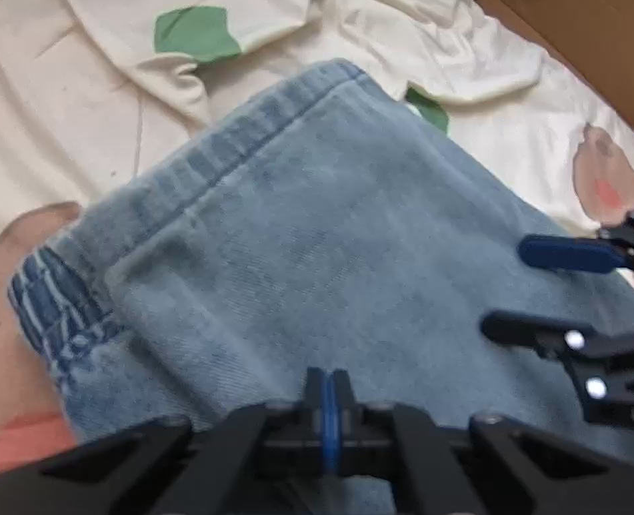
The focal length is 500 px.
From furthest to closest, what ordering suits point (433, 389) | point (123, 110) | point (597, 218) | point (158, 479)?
point (597, 218), point (123, 110), point (433, 389), point (158, 479)

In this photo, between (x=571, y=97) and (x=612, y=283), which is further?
(x=571, y=97)

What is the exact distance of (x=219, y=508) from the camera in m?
0.063

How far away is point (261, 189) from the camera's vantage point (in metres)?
0.186

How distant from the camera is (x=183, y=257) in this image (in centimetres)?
15.9

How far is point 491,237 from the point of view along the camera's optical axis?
23.1 centimetres

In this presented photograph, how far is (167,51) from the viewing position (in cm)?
24.3

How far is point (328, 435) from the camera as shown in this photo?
9.6 centimetres

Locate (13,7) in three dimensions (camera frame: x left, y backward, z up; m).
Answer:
(0.183, -0.226, 0.151)

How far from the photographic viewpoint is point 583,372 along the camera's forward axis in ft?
0.536

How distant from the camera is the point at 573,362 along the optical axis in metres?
0.169

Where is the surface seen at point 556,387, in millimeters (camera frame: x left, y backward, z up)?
(-111, -202, -60)

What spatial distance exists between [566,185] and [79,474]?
37.9 cm

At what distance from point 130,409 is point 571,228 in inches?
12.20

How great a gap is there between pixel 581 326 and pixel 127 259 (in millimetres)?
171

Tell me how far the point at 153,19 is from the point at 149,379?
8.42 inches

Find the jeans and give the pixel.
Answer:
(323, 250)

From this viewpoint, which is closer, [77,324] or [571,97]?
[77,324]
